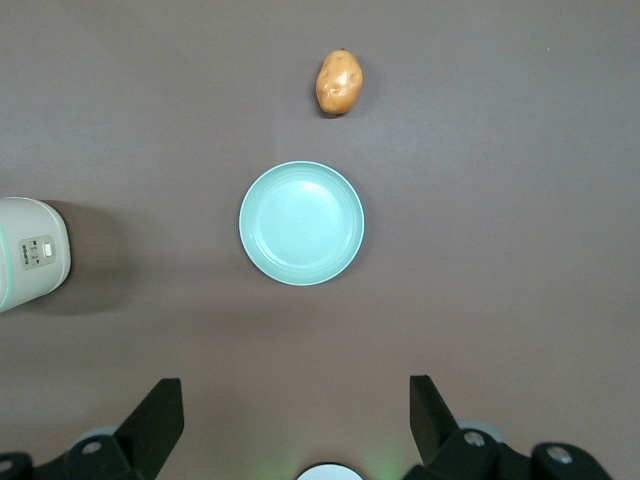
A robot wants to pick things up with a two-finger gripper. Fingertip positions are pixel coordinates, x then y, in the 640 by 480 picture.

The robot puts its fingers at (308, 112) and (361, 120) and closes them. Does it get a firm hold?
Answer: No

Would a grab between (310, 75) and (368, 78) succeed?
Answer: Yes

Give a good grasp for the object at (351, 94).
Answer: [[310, 84], [368, 84]]

